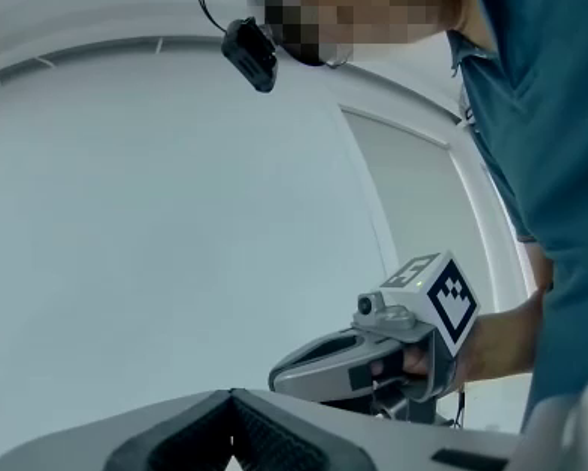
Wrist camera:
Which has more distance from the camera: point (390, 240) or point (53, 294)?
point (390, 240)
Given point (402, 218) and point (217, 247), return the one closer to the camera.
point (217, 247)
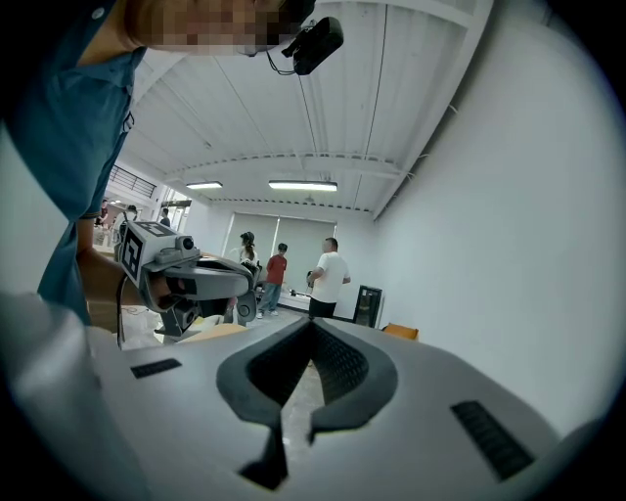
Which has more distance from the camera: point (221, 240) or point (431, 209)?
point (221, 240)
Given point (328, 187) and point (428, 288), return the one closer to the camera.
point (428, 288)
